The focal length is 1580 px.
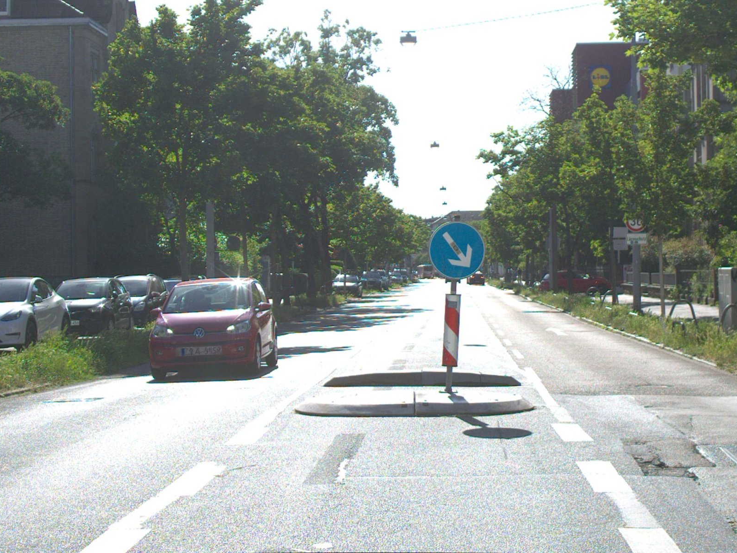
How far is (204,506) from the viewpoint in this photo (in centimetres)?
1017

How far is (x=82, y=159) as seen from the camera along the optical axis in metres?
72.9

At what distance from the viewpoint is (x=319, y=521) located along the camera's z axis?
9.31 m

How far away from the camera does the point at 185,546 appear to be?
8.57 meters

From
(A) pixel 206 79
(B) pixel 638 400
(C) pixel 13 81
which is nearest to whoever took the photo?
(B) pixel 638 400

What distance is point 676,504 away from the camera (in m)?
9.83

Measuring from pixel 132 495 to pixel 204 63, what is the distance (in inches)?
1037

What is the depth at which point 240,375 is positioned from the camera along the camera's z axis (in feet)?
77.1

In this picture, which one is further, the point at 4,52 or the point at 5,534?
the point at 4,52

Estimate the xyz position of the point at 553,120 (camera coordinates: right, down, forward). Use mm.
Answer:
(9109, -7615, 77482)

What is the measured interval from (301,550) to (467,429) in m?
6.19

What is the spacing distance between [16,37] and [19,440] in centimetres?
6146

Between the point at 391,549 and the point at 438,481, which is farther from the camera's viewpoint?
the point at 438,481

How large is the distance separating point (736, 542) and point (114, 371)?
18.5 meters

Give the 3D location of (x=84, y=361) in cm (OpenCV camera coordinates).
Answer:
(-450, 134, 2498)

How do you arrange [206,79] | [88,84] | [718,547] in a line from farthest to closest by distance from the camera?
1. [88,84]
2. [206,79]
3. [718,547]

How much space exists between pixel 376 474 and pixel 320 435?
2.56 metres

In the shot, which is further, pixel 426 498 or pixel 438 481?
pixel 438 481

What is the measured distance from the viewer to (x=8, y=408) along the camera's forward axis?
18.0 meters

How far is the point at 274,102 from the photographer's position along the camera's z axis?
36.9 meters

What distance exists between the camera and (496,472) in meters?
11.6

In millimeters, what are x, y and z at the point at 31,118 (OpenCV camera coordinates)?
(-15660, -7267, 73215)

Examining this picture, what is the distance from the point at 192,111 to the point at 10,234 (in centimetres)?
3896
